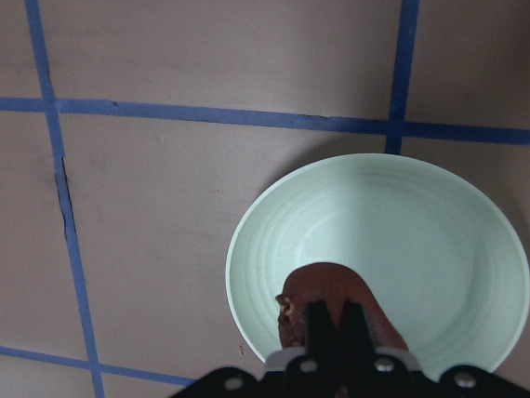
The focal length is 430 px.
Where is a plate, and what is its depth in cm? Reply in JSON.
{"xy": [434, 249], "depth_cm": 29.1}
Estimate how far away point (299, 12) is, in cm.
25.7
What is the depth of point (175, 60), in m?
0.279
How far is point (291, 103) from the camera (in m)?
0.276
